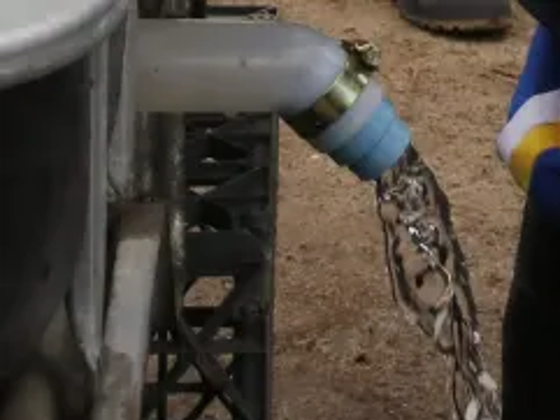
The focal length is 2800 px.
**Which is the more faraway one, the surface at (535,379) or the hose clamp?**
Looks like the surface at (535,379).

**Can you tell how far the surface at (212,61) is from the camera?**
1.84m, roughly.

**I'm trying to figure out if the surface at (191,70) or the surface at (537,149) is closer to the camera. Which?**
That's the surface at (191,70).

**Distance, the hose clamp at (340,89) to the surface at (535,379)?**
About 0.69m.

